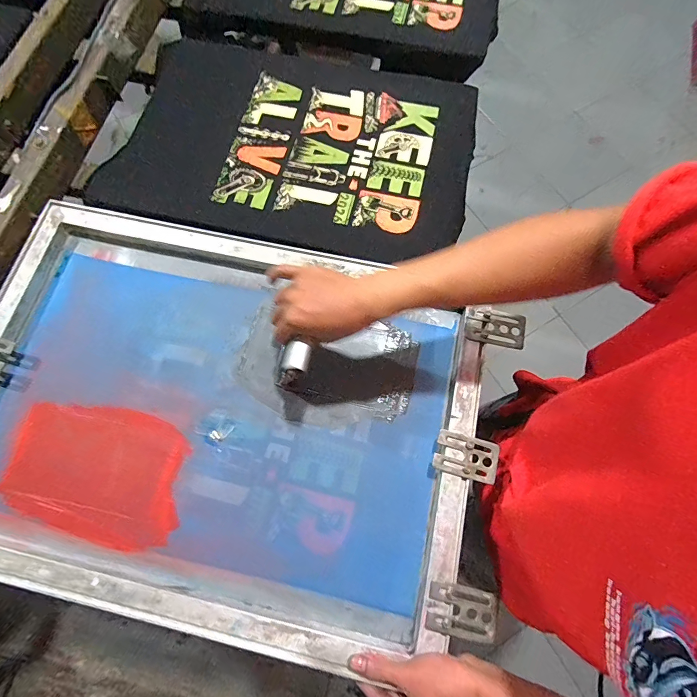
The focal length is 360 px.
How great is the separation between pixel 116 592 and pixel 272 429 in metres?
0.255

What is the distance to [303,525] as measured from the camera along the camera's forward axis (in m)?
0.467

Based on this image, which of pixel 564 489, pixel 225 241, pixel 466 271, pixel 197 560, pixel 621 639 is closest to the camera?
pixel 621 639

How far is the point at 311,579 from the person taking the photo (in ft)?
1.484

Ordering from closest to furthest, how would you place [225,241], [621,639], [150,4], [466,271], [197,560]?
[621,639], [466,271], [197,560], [225,241], [150,4]

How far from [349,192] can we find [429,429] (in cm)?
41.5

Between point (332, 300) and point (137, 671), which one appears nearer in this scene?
point (332, 300)

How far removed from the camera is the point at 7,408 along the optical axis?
51.5cm

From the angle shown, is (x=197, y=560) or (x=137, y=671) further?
(x=137, y=671)

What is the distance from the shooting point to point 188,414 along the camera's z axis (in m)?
0.508

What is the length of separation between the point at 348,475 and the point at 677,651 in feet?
1.142

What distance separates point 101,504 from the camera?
47.6cm

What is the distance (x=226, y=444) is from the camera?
498mm

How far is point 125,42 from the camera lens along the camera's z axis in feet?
2.266

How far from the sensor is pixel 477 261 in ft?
1.180

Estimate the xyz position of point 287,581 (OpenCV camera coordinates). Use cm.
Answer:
(-7.7, 29.2, 45.2)

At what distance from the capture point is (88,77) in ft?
2.095

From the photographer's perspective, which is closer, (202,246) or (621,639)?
(621,639)

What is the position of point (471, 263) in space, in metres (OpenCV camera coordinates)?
(0.123, -0.085, 0.360)

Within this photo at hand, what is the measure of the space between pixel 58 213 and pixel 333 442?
1.853 ft

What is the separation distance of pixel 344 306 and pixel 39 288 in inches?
19.87

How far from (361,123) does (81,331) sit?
1.929ft

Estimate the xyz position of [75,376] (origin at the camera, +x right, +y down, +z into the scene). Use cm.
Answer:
(-39.9, 4.1, 52.7)
